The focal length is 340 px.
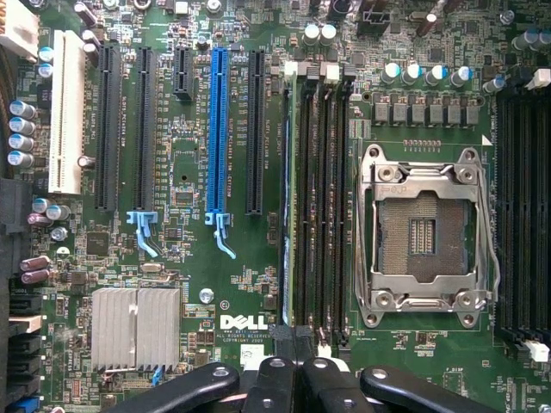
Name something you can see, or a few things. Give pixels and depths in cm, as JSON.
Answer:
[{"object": "socket", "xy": [423, 232], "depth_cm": 19.1}]

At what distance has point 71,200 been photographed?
18.8cm

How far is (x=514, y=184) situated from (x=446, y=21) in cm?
10.3

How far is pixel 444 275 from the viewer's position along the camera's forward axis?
0.190m

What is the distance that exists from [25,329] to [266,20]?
0.216 m

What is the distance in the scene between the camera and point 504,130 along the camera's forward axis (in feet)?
0.632

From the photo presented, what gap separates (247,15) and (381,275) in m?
0.167

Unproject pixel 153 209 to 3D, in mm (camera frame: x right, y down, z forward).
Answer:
(-68, -1, 190)

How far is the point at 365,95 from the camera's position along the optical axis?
0.637 feet

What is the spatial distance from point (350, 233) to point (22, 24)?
209mm

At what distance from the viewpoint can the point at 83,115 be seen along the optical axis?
189 mm

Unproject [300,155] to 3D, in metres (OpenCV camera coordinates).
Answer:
(0.014, -0.031, 0.192)

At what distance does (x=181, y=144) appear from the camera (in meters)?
0.191

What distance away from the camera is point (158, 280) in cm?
18.6

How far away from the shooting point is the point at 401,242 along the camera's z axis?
7.49 inches
